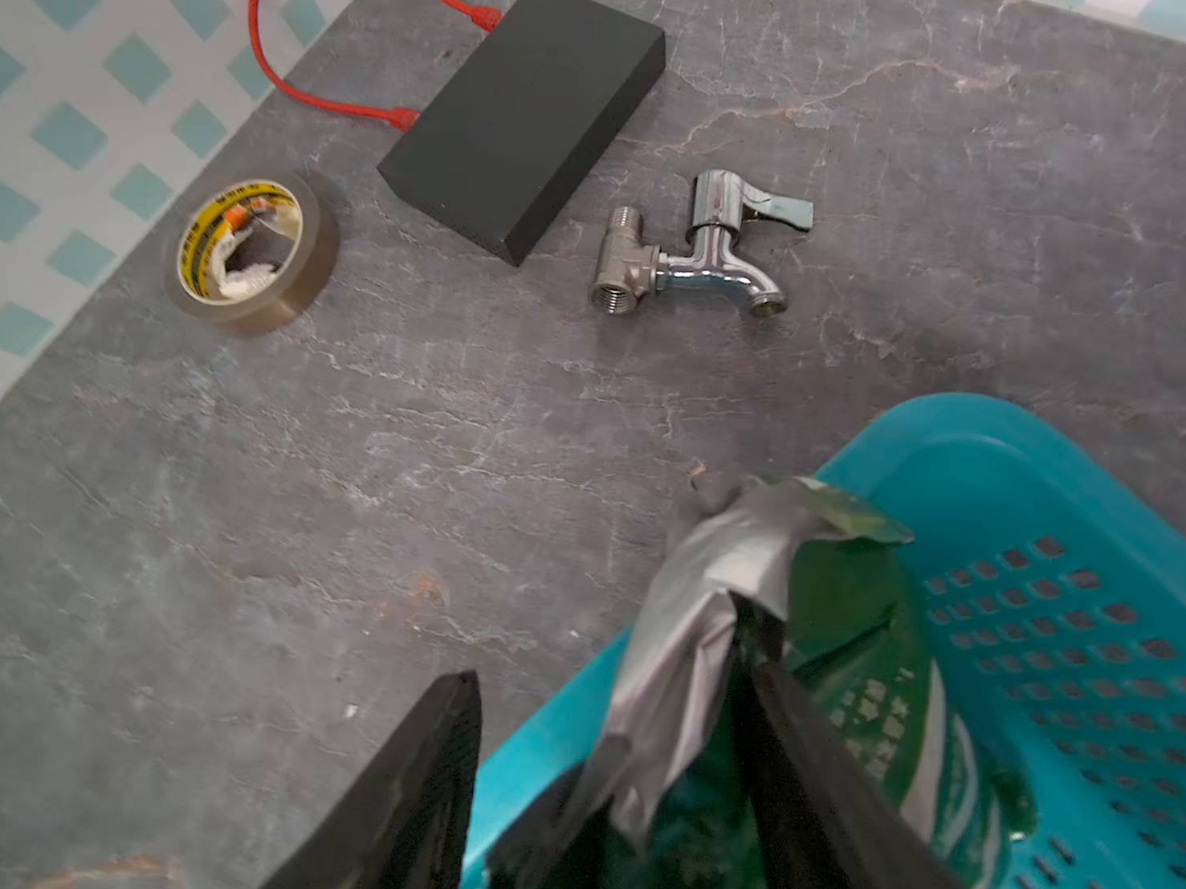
- Would a ruler show the black box as wider than 4 cm? Reply YES or NO.
- YES.
- The metal tap @ (635,270) to the black box @ (523,119), how far?
- Approx. 11.6 cm.
- real length of the black box?
- Approx. 16.1 cm.
